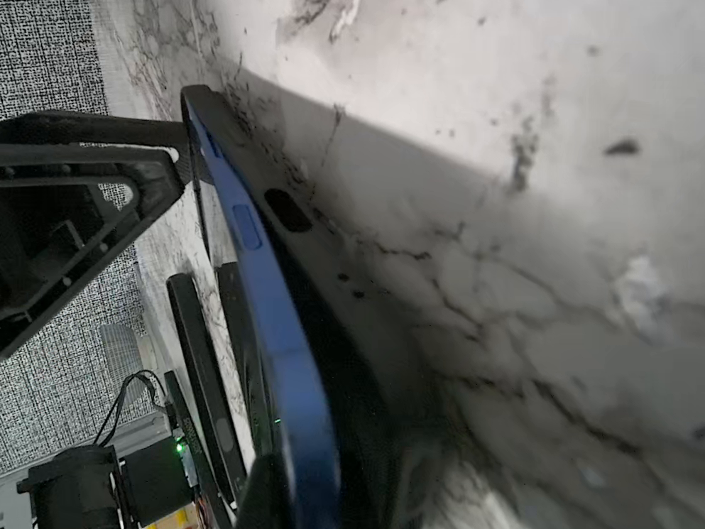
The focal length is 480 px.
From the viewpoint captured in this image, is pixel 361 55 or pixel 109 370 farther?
pixel 109 370

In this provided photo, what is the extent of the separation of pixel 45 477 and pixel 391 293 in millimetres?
443

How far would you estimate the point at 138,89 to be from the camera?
0.318m

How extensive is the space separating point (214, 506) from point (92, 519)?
0.099 meters

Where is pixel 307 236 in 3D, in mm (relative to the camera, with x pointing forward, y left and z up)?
(105, 10, 6)

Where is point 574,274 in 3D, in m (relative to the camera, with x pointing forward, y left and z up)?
(0.067, -0.029, -0.001)

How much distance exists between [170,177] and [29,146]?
4.4 cm

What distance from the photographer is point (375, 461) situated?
0.081m

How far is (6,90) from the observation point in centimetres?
51.4

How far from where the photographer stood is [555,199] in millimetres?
66

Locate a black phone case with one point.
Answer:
(352,274)

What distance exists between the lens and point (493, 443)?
9.2cm

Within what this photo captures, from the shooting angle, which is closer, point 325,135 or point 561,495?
point 561,495

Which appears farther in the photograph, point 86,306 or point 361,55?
point 86,306

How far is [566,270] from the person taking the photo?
68 millimetres

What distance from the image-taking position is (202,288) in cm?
28.4

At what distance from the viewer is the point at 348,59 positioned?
0.317 ft

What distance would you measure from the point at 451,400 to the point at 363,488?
2.4 cm
